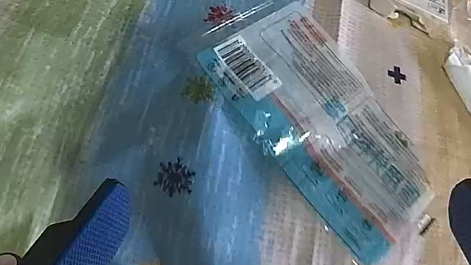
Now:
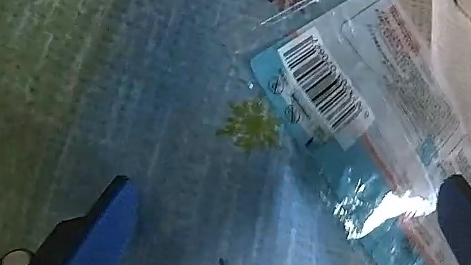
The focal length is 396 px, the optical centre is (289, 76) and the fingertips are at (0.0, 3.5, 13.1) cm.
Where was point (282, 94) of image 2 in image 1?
[217, 71]
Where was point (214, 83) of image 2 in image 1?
[179, 69]
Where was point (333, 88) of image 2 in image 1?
[251, 67]
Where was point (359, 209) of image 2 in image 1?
[267, 136]
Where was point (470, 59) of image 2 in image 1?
[383, 46]
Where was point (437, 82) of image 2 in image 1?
[342, 62]
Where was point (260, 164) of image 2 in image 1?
[202, 109]
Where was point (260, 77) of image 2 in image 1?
[203, 63]
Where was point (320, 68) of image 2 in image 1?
[243, 57]
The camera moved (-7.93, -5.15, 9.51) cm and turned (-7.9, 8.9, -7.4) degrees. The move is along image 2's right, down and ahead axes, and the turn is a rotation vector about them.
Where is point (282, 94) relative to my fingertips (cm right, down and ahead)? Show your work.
Match in image 1: (217, 71)
Lens distortion: small
With the camera's turn undone = (217, 71) rotated by (7.9, -8.9, 7.4) degrees = (155, 1)
Parallax in x = 155 - 282 = -127 px
Pixels from centre = 155 - 289 = -134 px
Depth = (focal length * move right - pixels from centre * move ahead) / parallax = (396 * (-7.93) - (-134) * 9.51) / (-127) = (-3140.28 - (-1274.34)) / (-127) = -1865.94 / (-127) = 14.7 cm
Right of the camera = (x - centre x) * depth / focal length = (282 - 289) * 14.7 / 396 = -0.3 cm
Down from the camera = (y - centre y) * depth / focal length = (94 - 76) * 14.7 / 396 = 0.7 cm
From the fingertips = (right, down, depth) - fingertips = (-0.3, 0.7, 14.7) - (0.0, 3.5, 13.1) = (-0.3, -2.8, 1.6) cm
Between the fingers? no
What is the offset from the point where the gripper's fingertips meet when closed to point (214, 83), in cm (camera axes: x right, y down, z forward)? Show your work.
Match in image 1: (179, 69)
Lens distortion: small
With the camera's turn undone = (179, 69) rotated by (7.9, -8.9, 7.4) degrees = (113, -8)
Parallax in x = 113 - 214 = -101 px
Pixels from centre = 113 - 289 = -176 px
Depth = (focal length * move right - pixels from centre * move ahead) / parallax = (396 * (-7.93) - (-176) * 9.51) / (-101) = (-3140.28 - (-1673.76)) / (-101) = -1466.52 / (-101) = 14.5 cm
Right of the camera = (x - centre x) * depth / focal length = (214 - 289) * 14.5 / 396 = -2.7 cm
Down from the camera = (y - centre y) * depth / focal length = (83 - 76) * 14.5 / 396 = 0.3 cm
From the fingertips = (right, down, depth) - fingertips = (-2.7, 0.3, 14.5) - (0.0, 3.5, 13.1) = (-2.7, -3.2, 1.4) cm
Between the fingers? no
